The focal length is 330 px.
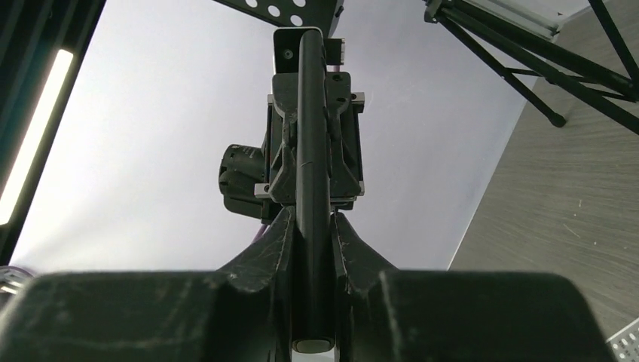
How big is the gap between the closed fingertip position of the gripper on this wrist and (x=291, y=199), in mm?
74

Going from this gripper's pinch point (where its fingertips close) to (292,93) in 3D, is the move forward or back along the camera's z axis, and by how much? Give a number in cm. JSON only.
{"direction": "forward", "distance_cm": 8.2}

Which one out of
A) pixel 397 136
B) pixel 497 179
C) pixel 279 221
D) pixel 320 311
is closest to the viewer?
pixel 320 311

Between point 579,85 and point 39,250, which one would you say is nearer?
point 579,85

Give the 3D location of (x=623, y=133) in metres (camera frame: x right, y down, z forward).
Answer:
(0.402, -0.064, 0.429)

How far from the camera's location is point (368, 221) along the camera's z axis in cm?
77.6

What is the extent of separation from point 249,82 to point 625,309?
0.72 m

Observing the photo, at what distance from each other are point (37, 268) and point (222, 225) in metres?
0.46

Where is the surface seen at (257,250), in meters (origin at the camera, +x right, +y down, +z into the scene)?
(-0.019, 0.020, 0.095)

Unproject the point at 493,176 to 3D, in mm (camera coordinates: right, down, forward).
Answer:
(363, -11, 685)

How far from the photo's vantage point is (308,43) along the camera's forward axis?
19.2 cm

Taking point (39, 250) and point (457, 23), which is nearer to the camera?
point (457, 23)

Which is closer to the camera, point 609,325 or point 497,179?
point 609,325

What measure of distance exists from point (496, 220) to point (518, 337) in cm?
66.4

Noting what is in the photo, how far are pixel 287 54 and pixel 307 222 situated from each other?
0.21m

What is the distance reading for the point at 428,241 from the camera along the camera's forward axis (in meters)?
0.78

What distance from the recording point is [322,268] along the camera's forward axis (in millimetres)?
103

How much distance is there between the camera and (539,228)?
50.1 cm

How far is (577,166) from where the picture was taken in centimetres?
47.9

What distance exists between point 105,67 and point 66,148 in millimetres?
208

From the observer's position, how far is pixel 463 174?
769 millimetres

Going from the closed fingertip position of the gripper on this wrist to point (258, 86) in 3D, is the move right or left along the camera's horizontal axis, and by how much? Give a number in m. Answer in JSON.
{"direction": "left", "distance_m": 0.141}

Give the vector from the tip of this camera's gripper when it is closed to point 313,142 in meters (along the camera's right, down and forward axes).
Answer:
(0.000, -0.034, -0.011)

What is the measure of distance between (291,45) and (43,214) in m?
0.82

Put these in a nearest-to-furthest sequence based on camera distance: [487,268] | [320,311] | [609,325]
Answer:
[320,311] < [609,325] < [487,268]

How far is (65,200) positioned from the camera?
29.76 inches

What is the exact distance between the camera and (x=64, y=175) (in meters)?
0.75
